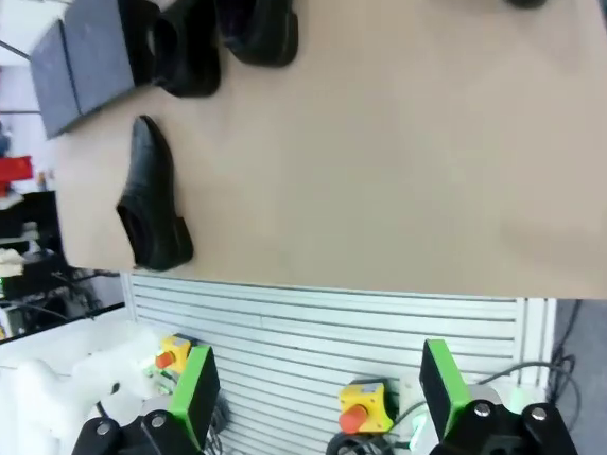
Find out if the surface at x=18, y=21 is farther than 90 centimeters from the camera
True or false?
true
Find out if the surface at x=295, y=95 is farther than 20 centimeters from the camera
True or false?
true
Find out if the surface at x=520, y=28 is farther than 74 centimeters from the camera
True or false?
false
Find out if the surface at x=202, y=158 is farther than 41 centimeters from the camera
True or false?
true
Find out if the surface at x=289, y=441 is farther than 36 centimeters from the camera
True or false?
true
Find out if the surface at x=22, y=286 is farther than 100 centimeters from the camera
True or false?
true
